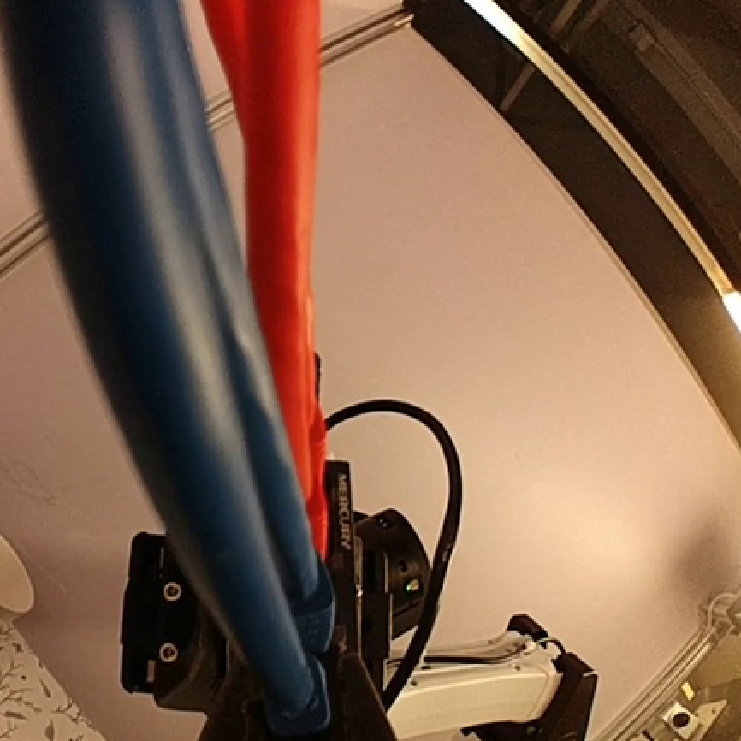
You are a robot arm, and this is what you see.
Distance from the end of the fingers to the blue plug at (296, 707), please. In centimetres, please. 2.7cm
